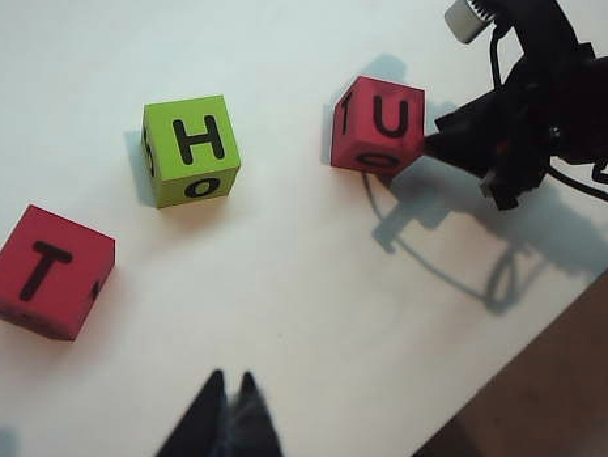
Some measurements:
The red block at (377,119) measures 0.067 m across.
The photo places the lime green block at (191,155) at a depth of 0.358 m.
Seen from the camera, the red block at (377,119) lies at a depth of 0.402 m.
